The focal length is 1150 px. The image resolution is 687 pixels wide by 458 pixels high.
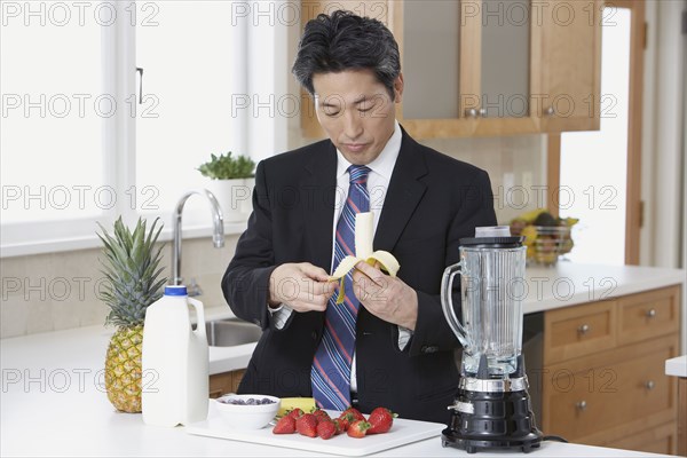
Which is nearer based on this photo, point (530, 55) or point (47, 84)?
point (47, 84)

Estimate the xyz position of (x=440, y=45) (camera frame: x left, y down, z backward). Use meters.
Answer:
(-0.35, -0.66, -4.15)

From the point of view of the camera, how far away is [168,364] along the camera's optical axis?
214 cm

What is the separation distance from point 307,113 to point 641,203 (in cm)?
242

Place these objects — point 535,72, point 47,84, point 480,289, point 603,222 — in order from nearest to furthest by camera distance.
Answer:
point 480,289, point 47,84, point 535,72, point 603,222

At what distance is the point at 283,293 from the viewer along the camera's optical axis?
7.27 feet

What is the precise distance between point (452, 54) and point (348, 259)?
2.24 m

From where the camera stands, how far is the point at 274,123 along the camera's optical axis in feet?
13.5

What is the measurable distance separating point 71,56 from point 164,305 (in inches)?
65.2

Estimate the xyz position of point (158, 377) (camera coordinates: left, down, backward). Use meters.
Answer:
(0.35, 0.28, -2.16)

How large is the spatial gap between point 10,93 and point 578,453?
7.06ft

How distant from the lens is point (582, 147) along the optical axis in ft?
18.3

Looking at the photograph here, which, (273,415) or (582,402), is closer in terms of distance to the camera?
(273,415)

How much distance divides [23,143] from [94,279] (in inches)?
18.4

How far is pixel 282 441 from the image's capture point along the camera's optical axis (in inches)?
78.9

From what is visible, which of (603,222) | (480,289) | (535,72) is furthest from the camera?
(603,222)

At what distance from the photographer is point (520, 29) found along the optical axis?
4.50m

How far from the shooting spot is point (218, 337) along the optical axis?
3645mm

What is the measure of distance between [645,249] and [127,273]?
13.7 ft

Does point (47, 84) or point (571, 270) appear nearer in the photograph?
point (47, 84)

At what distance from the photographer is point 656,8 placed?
583 centimetres

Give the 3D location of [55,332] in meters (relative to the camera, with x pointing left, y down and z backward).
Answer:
(0.86, 0.31, -3.42)

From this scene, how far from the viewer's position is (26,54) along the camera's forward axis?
3436 millimetres
